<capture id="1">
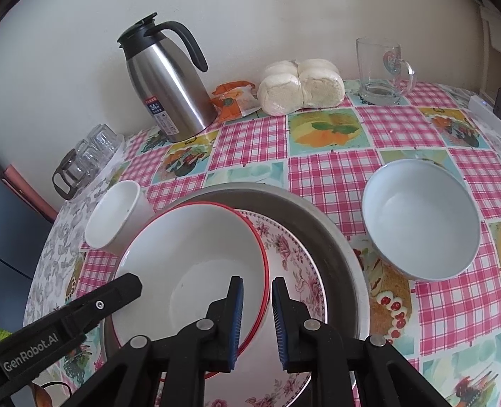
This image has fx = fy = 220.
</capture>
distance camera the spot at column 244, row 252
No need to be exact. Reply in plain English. From the lens, the spot at column 244, row 252 is about 14 cm away.
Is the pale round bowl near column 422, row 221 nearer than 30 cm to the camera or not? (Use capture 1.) Yes.
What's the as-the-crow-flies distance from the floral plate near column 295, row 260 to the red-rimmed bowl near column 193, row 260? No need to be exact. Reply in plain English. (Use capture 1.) Measured in 3D, the distance from the floral plate near column 295, row 260 to the red-rimmed bowl near column 193, row 260 is 8 cm.
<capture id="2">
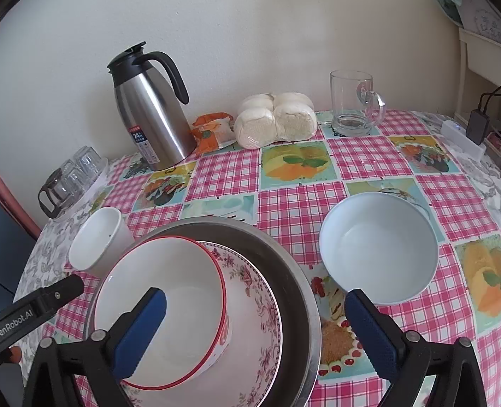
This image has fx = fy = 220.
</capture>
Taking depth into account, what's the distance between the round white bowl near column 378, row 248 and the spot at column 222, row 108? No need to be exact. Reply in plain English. The distance of the round white bowl near column 378, row 248 from the spot at column 222, row 108 is about 48 cm.
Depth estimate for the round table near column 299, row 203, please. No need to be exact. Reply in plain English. The distance from the camera to the round table near column 299, row 203 is 28 cm.
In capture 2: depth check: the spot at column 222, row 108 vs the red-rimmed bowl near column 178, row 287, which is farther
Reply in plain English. Between the spot at column 222, row 108 and the red-rimmed bowl near column 178, row 287, the greater distance from the camera belongs to the spot at column 222, row 108.
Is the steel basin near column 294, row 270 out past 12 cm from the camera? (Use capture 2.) Yes.
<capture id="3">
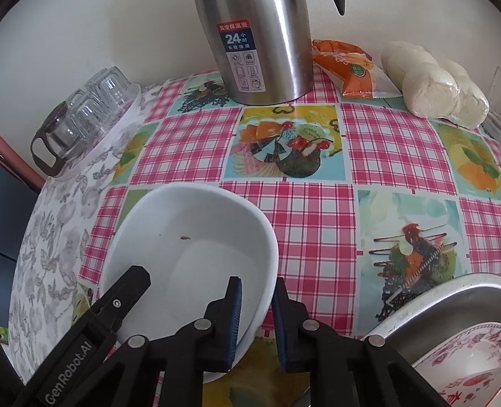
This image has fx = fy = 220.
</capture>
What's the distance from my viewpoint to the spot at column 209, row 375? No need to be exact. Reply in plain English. The z-distance from the camera to the spot at column 209, row 375 is 8 cm.
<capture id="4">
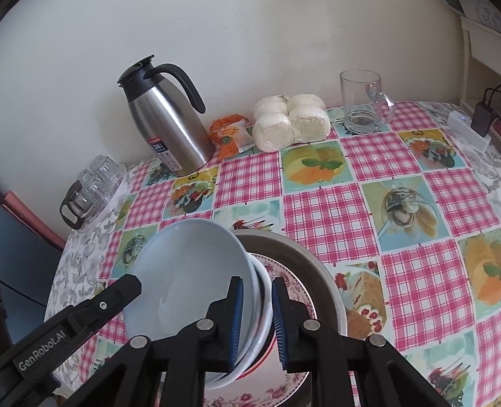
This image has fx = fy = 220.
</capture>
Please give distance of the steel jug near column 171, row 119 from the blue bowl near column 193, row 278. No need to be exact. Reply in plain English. Straight-line distance, the steel jug near column 171, row 119 to the blue bowl near column 193, row 278: 35 cm.
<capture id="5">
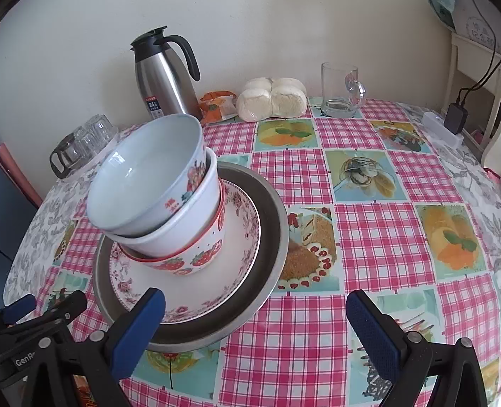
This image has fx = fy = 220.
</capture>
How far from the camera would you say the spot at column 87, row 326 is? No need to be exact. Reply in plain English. The spot at column 87, row 326 sits 20 cm from the camera.
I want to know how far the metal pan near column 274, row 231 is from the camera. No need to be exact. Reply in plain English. The metal pan near column 274, row 231 sits 20 cm from the camera.
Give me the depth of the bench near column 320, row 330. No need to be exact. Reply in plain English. The camera's distance to the bench near column 320, row 330 comes out to 18 cm.
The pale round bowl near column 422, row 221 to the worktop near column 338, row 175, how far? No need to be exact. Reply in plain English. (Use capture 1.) The distance separating the pale round bowl near column 422, row 221 and the worktop near column 338, row 175 is roughly 12 cm.
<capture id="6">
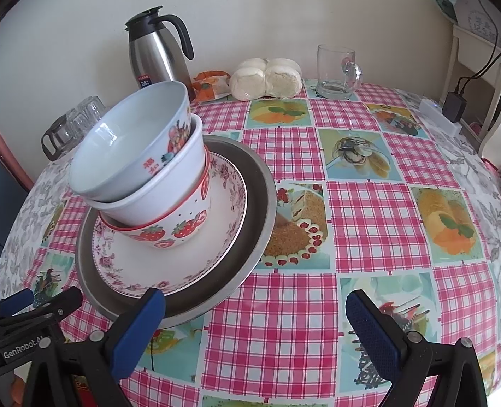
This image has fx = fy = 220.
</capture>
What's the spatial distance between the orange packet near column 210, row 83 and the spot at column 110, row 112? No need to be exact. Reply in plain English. The distance separating the orange packet near column 210, row 83 and the spot at column 110, row 112 is roughly 33 cm.
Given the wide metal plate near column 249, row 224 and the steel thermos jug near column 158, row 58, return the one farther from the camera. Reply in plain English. Comparing the steel thermos jug near column 158, row 58 and the wide metal plate near column 249, row 224, the more distant object is the steel thermos jug.
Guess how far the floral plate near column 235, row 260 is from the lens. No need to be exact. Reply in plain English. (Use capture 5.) The distance between the lens and the floral plate near column 235, row 260 is 21 cm.
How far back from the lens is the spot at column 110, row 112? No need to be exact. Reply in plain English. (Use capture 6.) Along the camera's viewing axis, the spot at column 110, row 112 is 16 cm out.
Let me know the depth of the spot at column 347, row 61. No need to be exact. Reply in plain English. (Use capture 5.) Judging by eye, the spot at column 347, row 61 is 45 cm from the camera.
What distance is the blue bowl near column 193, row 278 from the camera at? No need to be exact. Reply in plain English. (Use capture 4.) The z-distance from the camera to the blue bowl near column 193, row 278 is 15 cm.
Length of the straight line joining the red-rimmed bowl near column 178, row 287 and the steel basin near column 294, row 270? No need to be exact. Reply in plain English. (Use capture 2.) The direct distance between the red-rimmed bowl near column 178, row 287 and the steel basin near column 294, row 270 works out to 10 cm.
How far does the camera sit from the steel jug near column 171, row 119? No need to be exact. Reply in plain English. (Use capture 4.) The image puts the steel jug near column 171, row 119 at a depth of 39 cm.
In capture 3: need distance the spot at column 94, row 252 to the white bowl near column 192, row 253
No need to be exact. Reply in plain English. A straight line from the spot at column 94, row 252 to the white bowl near column 192, row 253 would be 14 cm long.
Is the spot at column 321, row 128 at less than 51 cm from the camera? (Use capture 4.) Yes.
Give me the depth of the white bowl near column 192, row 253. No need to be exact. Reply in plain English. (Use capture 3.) The camera sees the white bowl near column 192, row 253 at a depth of 17 cm.
